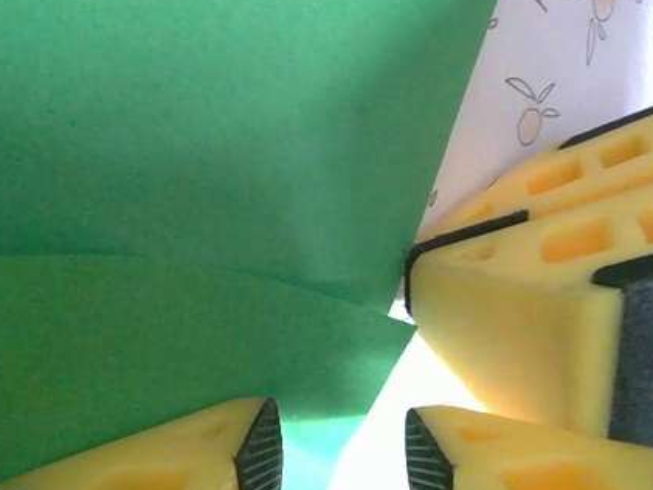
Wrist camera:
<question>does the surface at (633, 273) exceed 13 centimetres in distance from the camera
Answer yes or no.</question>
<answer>no</answer>
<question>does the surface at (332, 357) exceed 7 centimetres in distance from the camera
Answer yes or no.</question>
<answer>yes</answer>
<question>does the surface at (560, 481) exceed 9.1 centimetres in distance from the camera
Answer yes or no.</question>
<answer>no</answer>
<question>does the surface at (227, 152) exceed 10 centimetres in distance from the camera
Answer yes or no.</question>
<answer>no</answer>
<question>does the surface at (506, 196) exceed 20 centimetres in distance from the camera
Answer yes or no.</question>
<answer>no</answer>
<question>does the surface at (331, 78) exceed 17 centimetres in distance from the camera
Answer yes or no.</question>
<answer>no</answer>
